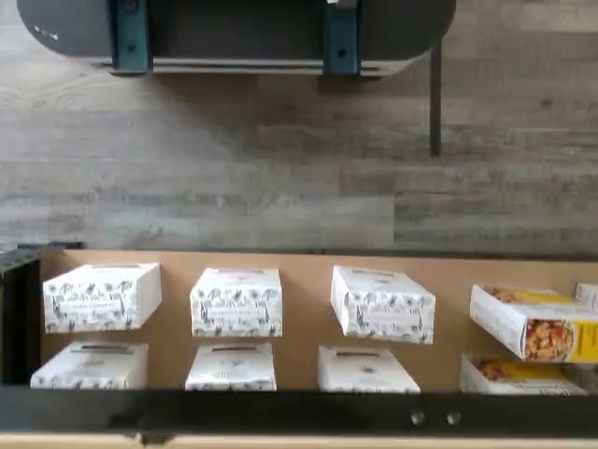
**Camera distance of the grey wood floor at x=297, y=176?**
1.000 meters

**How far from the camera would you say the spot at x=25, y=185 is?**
0.971 meters

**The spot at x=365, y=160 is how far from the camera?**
1.005 meters

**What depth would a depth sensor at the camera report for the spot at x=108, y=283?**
0.741 meters

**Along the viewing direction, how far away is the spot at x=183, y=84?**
0.980 meters

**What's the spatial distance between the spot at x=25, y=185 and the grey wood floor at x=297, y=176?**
0.467 meters

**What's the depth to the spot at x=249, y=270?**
0.898 meters

